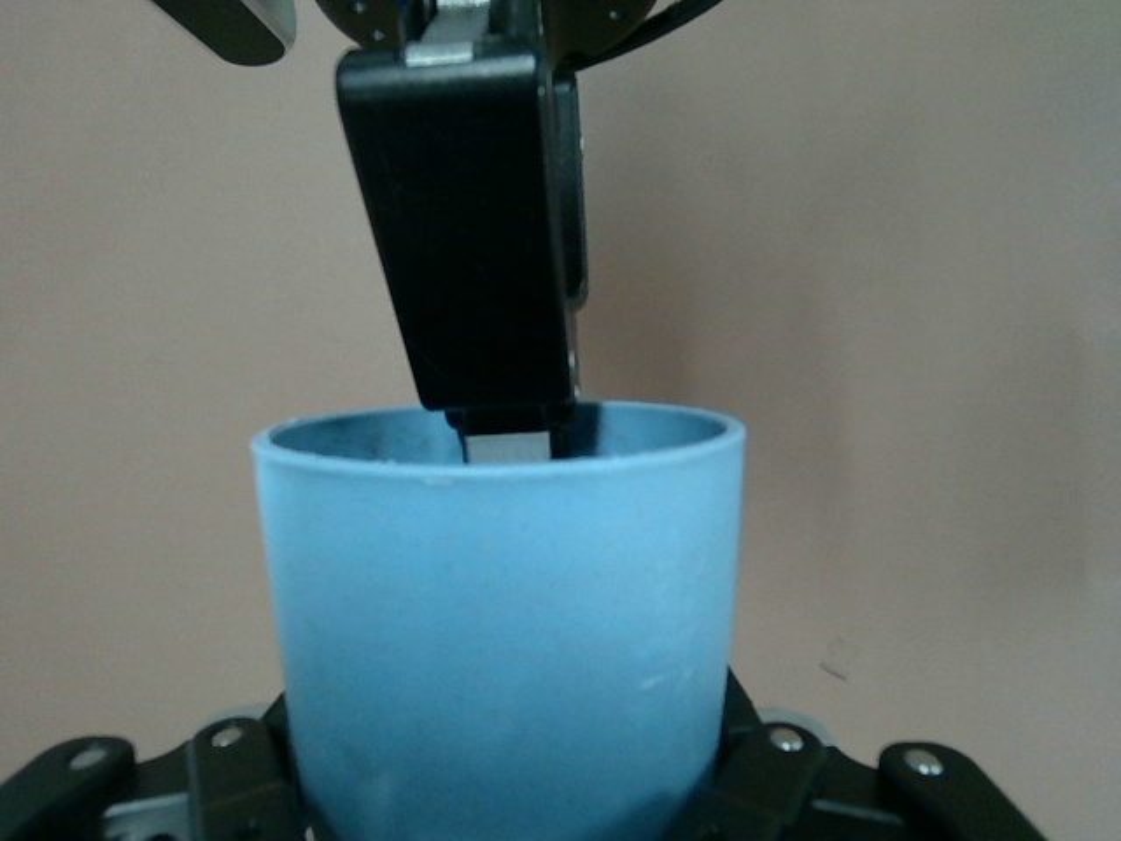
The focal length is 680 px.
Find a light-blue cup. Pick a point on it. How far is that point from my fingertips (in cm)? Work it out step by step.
Where the fingertips would meet: at (523, 684), depth ≈ 16.4 cm
Light-blue cup: at (503, 635), depth ≈ 8.1 cm
Ahead = object depth - fingertip depth = 8.1 - 16.4 = -8.3 cm
Right of the fingertips ≈ 0.3 cm
Down from the fingertips ≈ -3.7 cm
Straight-line distance = sqrt(ahead^2 + right^2 + down^2) = sqrt((-8.3)^2 + 0.3^2 + (-3.7)^2) = 9.1 cm
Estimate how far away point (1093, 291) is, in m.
0.45
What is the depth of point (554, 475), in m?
0.08
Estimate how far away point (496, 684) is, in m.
0.08
